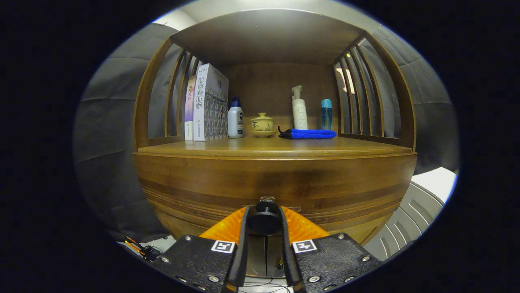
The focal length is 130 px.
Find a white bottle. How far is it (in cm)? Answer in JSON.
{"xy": [235, 118], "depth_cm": 36.8}
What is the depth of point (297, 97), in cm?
41.9
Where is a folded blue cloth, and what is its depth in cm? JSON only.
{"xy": [308, 133], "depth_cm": 32.8}
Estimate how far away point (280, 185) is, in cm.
16.2
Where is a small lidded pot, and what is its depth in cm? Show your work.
Location: (262, 124)
Edges: (250, 124), (274, 124)
Span in the image = 274 - 250 = 24 px
Physical span ≈ 7.1 cm
Depth = focal length × physical span / span in the image = 130 × 7.1 / 24 = 38.5 cm
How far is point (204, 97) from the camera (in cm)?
28.8
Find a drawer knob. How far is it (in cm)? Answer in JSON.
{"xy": [264, 219], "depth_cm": 11.8}
